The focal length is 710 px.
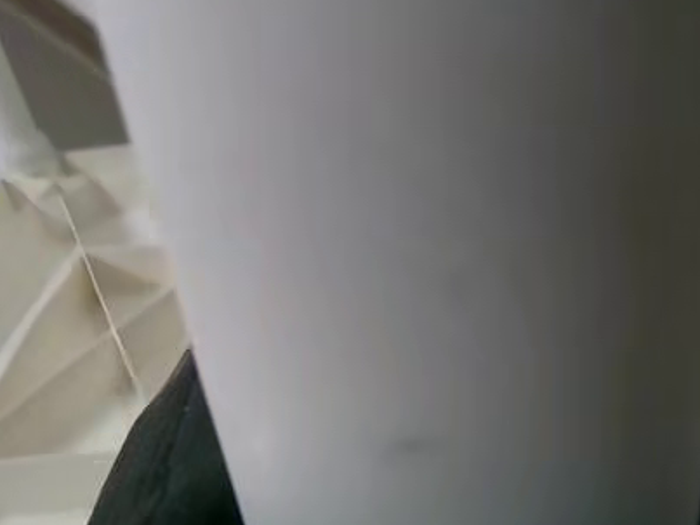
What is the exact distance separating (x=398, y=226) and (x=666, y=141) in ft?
0.074

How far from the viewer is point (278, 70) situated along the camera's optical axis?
2.12 inches

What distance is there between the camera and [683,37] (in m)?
0.052

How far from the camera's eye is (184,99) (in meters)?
0.060

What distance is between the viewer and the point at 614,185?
56 millimetres

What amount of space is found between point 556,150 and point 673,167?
0.43 inches

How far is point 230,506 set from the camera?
65mm

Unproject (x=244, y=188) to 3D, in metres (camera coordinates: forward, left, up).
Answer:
(0.061, 0.009, 0.006)

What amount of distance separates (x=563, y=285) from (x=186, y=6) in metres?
0.039

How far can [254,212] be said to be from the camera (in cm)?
6.1

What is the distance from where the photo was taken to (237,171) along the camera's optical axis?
0.060 meters

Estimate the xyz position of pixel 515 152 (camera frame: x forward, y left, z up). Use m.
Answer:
(0.054, -0.013, 0.009)

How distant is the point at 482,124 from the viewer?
0.173 ft

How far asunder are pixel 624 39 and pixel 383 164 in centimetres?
2.0

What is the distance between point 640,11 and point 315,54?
0.024 m

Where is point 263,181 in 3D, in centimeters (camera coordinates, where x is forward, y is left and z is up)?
(5.9, 0.7, 0.7)

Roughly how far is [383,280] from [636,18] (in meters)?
0.028

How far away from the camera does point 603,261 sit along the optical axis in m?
0.058
